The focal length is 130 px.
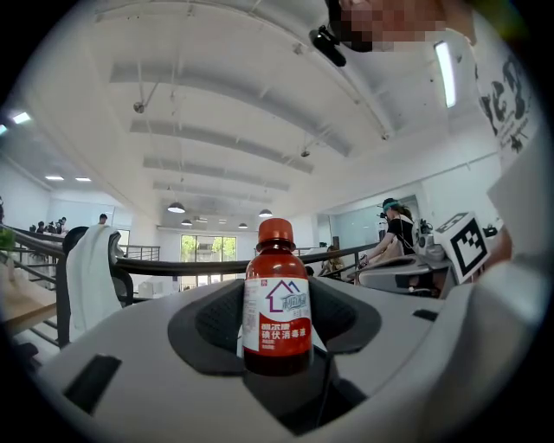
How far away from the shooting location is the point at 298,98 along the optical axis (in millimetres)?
1967

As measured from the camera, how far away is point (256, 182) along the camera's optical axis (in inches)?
199.24

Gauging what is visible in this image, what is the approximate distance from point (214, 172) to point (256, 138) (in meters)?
2.03

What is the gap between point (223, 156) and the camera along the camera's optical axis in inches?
143.86

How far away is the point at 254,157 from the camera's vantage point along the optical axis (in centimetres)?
388.6

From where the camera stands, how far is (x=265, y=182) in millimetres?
5249

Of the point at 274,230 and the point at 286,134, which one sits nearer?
the point at 274,230

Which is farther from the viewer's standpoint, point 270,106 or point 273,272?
point 270,106

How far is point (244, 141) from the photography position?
3240 mm

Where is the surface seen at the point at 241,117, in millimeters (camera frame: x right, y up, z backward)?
(-792, 2297, -2455)

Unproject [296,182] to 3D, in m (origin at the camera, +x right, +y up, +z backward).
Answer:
(0.858, 1.595, -5.633)

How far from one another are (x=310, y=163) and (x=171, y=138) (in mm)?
4338

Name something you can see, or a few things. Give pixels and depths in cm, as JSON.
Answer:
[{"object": "white-and-red label", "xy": [277, 313], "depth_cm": 6.7}]

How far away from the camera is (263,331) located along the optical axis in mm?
63

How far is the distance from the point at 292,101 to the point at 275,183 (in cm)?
356.7

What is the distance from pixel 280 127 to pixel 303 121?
1.971 feet

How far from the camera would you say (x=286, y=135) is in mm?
3088

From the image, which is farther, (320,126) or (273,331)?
(320,126)
